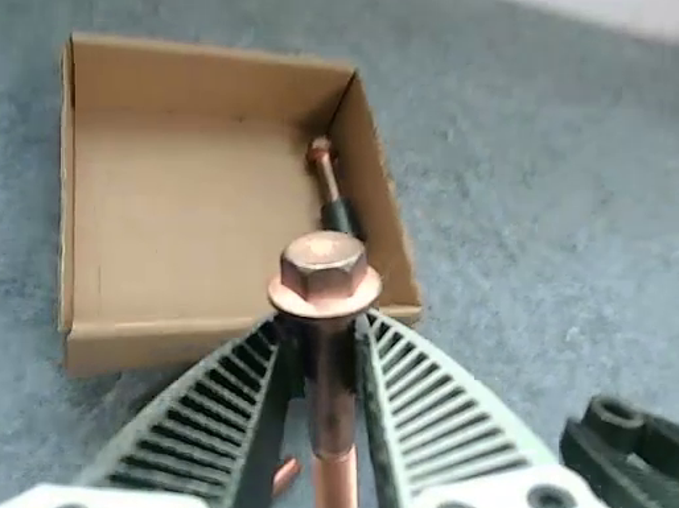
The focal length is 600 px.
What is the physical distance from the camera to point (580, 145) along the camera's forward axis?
447 millimetres

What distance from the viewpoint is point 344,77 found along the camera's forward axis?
0.33m

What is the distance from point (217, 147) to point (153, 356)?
0.14 meters

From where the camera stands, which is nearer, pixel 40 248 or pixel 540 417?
pixel 40 248

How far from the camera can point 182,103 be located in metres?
0.33

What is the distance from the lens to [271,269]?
0.32 metres

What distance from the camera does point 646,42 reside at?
549mm

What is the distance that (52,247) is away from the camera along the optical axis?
0.944 feet

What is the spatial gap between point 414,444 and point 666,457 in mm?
157

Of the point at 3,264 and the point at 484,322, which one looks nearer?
the point at 3,264

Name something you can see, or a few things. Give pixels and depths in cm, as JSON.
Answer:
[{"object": "upright bolt", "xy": [322, 280], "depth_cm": 10.9}]

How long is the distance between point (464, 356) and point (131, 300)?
0.582 feet

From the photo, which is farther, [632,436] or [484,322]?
[484,322]

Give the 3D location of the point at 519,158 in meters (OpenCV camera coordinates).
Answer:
(0.127, -0.067, 0.418)

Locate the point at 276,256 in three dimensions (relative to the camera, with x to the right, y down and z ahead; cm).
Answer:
(-3.4, 0.1, 32.0)

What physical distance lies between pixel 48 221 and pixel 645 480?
27.3cm

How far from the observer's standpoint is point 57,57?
334 millimetres

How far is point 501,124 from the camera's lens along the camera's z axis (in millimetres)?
429
